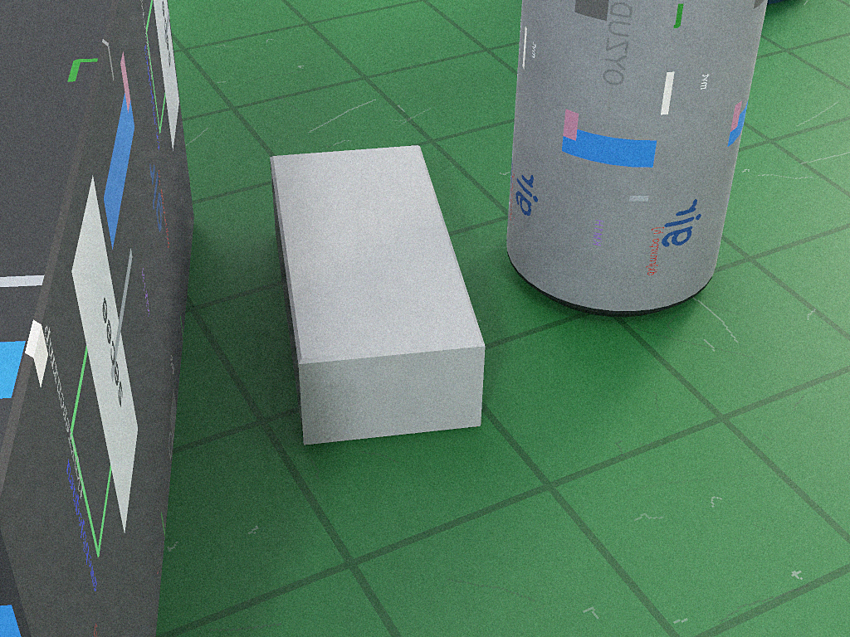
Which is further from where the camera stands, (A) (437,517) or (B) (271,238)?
(B) (271,238)

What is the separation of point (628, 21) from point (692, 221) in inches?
2.15

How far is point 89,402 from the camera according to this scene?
17.2 centimetres

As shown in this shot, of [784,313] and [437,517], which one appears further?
[784,313]

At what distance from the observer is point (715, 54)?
0.257 metres

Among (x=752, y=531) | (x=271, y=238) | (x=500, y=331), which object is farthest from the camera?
(x=271, y=238)

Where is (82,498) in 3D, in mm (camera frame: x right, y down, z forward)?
(-45, 24, 164)

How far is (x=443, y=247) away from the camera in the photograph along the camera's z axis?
28.1 cm

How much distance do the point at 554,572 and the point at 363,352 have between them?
58mm

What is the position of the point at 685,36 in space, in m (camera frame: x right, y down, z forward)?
(0.053, -0.057, 0.252)

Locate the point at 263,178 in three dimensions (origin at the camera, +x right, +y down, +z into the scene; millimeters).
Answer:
(-46, -39, 349)

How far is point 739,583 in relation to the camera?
0.776 ft

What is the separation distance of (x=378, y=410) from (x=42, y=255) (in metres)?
0.116

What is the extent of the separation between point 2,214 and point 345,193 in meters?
0.143

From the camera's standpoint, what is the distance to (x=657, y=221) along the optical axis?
280 millimetres

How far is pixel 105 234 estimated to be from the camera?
0.192 m

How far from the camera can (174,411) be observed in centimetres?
26.8

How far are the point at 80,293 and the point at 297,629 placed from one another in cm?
8.6

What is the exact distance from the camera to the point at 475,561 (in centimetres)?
24.0

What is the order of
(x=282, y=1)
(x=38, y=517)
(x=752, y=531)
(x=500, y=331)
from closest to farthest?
(x=38, y=517)
(x=752, y=531)
(x=500, y=331)
(x=282, y=1)

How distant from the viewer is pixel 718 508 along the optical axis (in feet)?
0.826

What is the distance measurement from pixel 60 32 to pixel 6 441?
0.098m
